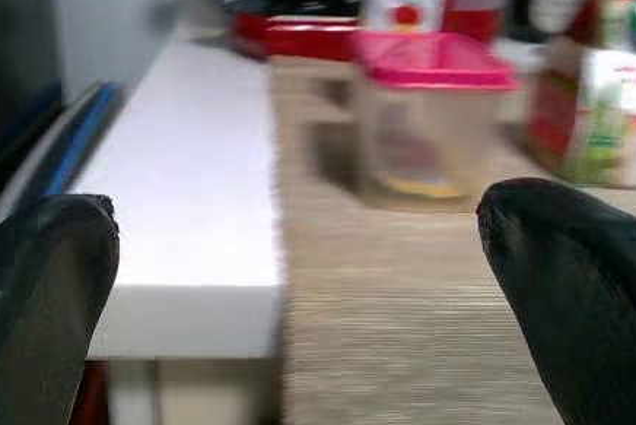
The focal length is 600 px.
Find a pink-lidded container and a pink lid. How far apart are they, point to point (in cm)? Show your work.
Pink-lidded container: pixel (431, 89), depth ≈ 24.7 cm
Pink lid: pixel (454, 60), depth ≈ 26.3 cm
Gap across the image ≈ 2.1 cm
Depth gap = 26.3 - 24.7 = 1.6 cm
Distance = √(gap across the image² + depth gap²) = √(2.1² + 1.6²) = 2.6 cm
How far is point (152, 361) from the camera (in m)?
0.239
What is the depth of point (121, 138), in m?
0.359
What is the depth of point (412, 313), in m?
0.216
